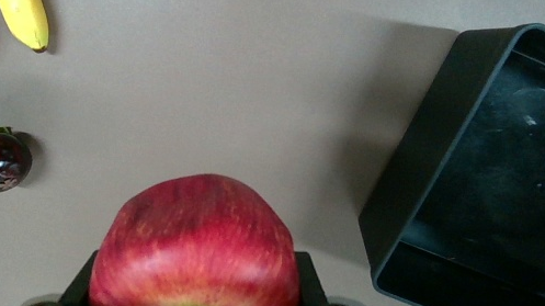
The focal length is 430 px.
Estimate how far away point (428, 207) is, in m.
0.45
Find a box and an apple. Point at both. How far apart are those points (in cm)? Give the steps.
Box: pixel (468, 214), depth: about 44.7 cm
Apple: pixel (195, 278), depth: about 11.2 cm
Gap in the image plane: about 27.0 cm
Depth gap = 44.7 - 11.2 = 33.5 cm
Distance = sqrt(gap in the image plane^2 + depth gap^2) = sqrt(27.0^2 + 33.5^2) = 43.0 cm
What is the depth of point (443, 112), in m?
0.36
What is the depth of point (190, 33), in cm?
41.9
